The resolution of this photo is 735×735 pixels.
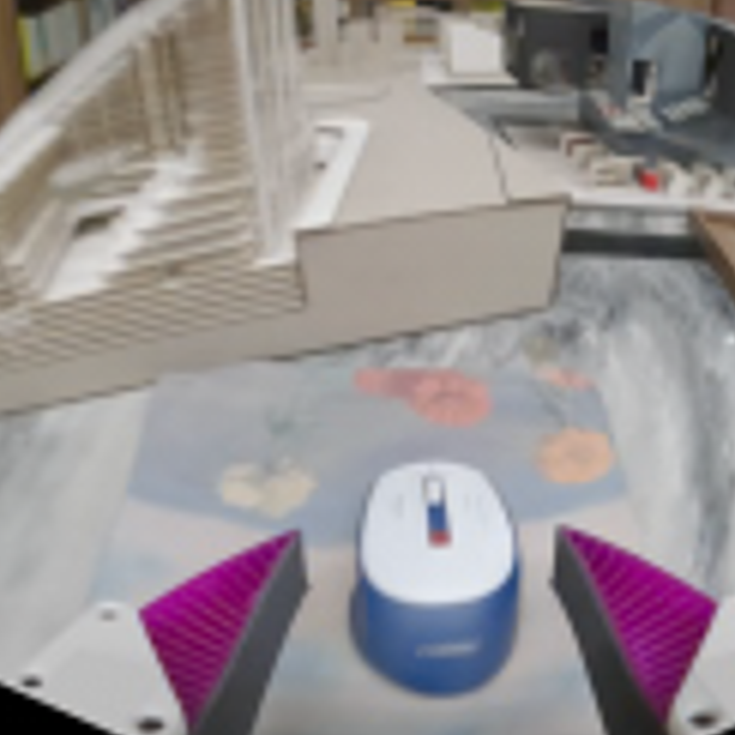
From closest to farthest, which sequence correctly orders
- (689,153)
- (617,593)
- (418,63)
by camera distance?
(617,593) < (689,153) < (418,63)

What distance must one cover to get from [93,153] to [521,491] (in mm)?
359

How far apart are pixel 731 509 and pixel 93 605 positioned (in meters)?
0.327

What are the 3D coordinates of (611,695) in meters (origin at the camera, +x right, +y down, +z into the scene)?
(0.049, 0.071, 0.086)

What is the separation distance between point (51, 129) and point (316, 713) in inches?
14.27

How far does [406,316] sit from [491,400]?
79mm

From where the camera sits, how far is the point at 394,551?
191 mm

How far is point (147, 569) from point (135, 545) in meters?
0.016

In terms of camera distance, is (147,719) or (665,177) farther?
(665,177)

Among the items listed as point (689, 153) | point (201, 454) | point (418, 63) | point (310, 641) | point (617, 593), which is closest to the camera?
point (617, 593)

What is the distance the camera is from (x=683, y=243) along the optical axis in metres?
0.417

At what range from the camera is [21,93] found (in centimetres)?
135.3

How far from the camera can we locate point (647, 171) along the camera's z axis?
1.554 ft

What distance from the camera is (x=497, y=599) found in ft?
0.565

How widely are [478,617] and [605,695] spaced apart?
0.267ft

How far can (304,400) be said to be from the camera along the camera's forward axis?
306 mm

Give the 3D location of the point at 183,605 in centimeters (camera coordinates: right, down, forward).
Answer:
(-4.5, 5.7, 11.2)

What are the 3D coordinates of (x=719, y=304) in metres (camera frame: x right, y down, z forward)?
(0.279, -0.047, 0.350)

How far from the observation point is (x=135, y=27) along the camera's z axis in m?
0.210

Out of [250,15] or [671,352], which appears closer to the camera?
[250,15]

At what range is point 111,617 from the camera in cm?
9.8

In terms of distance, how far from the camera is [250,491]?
26.1 centimetres

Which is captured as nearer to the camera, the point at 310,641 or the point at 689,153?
the point at 310,641
